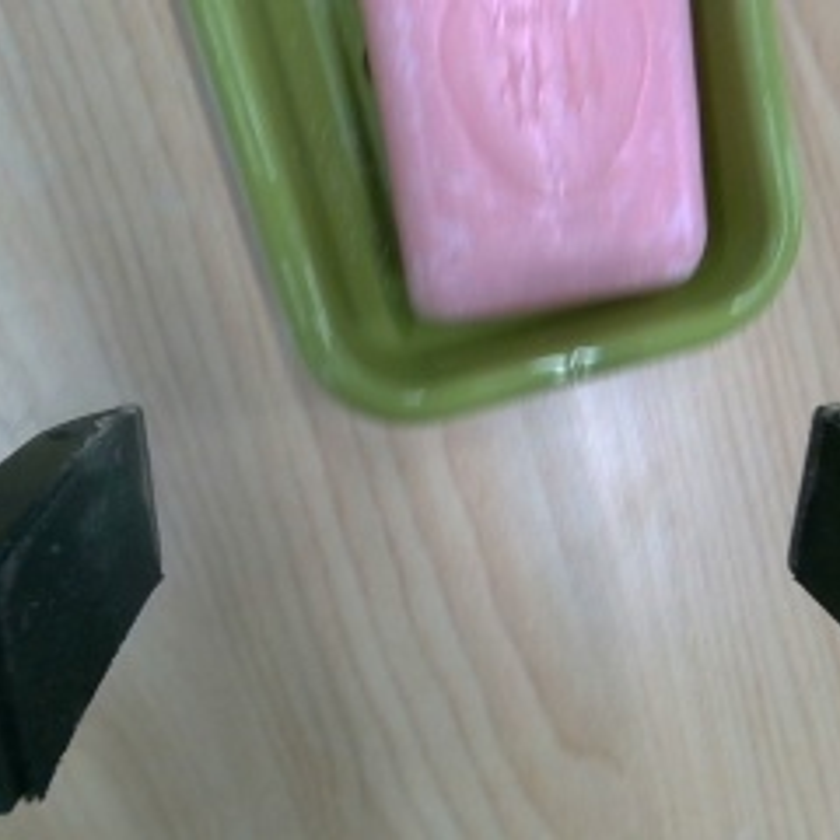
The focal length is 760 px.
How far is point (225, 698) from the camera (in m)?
0.18
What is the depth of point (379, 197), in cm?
13.6
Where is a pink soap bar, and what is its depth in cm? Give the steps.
Pixel: (533, 89)
Edges: (389, 162), (696, 136)
Apparent size = √((696 - 389)² + (162 - 136)²) = 308 px
Physical size ≈ 4.8 cm
Depth = focal length · physical size / apparent size = 760 · 4.8 / 308 = 11.8 cm
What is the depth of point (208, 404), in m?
0.17
